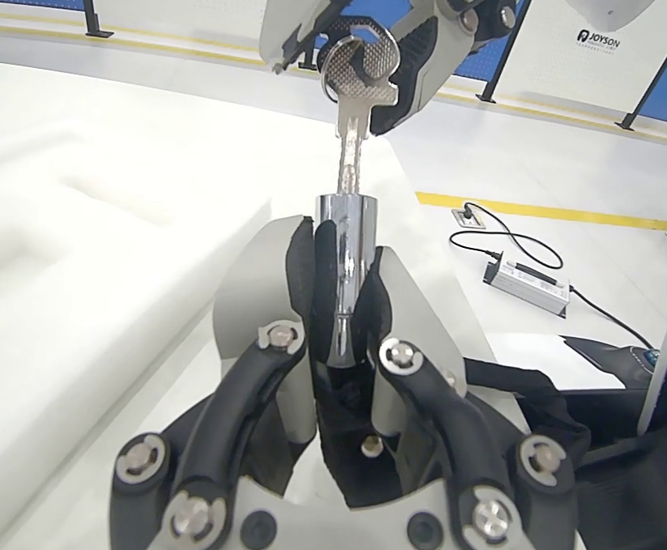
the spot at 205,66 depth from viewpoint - 244.0 cm
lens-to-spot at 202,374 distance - 23.3 cm
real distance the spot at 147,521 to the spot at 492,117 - 318.5 cm
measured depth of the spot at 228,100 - 211.2 cm
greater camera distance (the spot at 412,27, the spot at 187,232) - the spot at 187,232
